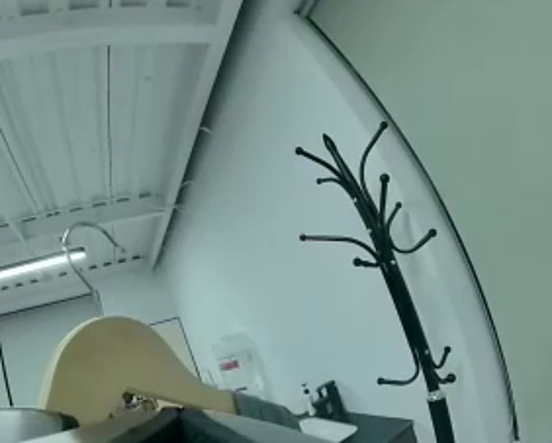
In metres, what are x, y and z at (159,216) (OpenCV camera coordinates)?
(-1.311, -0.077, 3.210)

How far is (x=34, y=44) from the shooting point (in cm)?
92.7

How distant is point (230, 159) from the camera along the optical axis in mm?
1947

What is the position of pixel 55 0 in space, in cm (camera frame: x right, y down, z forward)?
(-88.2, -105.3, 94.4)

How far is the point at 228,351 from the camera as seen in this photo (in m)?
2.058

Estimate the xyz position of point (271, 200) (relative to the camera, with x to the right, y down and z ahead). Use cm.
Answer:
(-2.5, -11.4, 167.9)

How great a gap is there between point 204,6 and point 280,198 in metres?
1.095

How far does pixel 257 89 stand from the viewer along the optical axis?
154.3cm

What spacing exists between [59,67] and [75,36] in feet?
1.154

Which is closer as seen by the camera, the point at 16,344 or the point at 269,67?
the point at 269,67

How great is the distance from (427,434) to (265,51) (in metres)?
1.782

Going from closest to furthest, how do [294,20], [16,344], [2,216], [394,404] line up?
1. [394,404]
2. [294,20]
3. [2,216]
4. [16,344]

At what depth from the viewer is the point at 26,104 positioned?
128.1 cm

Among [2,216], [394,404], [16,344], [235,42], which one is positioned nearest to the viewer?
[394,404]

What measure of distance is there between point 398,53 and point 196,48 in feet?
3.540

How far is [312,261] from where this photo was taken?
1.483 m

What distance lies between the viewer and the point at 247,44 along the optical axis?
4.974 ft

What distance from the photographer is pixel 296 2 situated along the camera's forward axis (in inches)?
51.91

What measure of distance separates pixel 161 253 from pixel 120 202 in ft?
5.175

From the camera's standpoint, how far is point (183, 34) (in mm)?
1311

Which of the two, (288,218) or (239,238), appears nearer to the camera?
(288,218)

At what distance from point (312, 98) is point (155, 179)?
1.892 m

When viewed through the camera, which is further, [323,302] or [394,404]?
[323,302]
